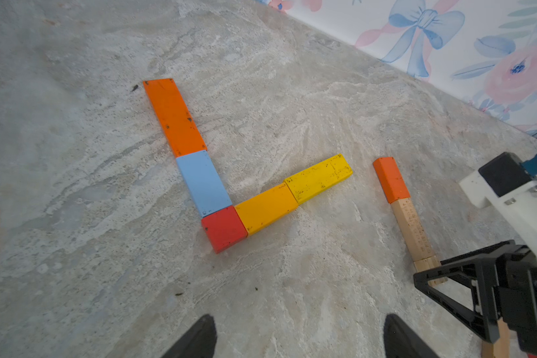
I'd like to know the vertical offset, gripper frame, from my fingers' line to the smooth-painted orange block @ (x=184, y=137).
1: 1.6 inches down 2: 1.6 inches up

2

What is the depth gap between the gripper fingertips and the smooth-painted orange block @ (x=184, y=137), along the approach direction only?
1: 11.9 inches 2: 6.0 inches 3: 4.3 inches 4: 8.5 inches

2

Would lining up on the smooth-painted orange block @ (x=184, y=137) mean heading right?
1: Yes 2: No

2

